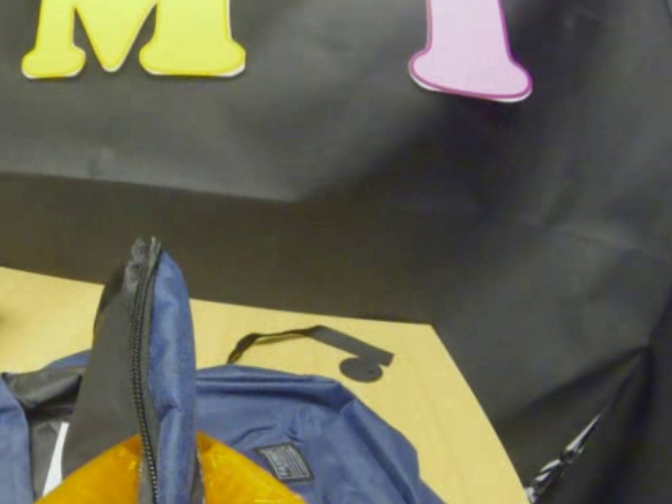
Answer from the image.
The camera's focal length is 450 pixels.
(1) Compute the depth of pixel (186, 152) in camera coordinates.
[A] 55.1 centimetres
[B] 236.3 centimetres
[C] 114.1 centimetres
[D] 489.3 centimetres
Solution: A
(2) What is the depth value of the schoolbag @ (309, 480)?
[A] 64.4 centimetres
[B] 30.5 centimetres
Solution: B
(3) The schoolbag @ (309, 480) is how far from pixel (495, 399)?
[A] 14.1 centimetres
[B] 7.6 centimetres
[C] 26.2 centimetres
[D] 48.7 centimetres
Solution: D
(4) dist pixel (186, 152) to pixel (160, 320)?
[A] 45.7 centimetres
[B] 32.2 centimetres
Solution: A
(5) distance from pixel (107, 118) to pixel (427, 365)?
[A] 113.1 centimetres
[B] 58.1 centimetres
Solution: B
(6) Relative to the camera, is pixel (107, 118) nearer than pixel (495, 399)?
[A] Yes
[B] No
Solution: A
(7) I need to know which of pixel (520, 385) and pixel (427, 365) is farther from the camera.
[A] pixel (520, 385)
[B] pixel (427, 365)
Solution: A
